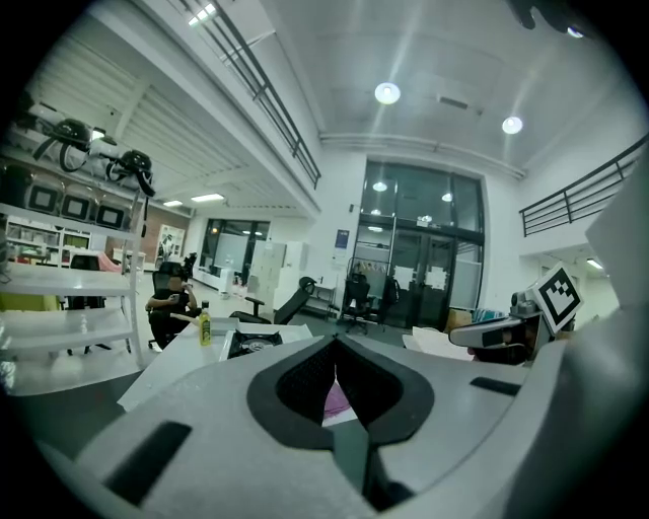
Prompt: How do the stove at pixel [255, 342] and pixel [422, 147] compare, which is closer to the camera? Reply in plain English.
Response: Looking at the stove at pixel [255, 342] and pixel [422, 147], the camera sits closer to the stove at pixel [255, 342].

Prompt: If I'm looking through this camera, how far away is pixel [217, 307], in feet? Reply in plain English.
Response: From the lens, pixel [217, 307] is about 9.9 feet away.

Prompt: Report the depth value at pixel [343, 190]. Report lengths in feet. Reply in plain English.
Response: Pixel [343, 190] has a depth from the camera of 12.6 feet.

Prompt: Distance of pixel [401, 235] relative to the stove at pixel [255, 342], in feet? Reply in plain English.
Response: Going straight from the stove at pixel [255, 342] to pixel [401, 235] covers 12.6 feet.

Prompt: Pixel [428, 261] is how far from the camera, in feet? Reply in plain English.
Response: The camera's distance to pixel [428, 261] comes out to 11.3 feet.

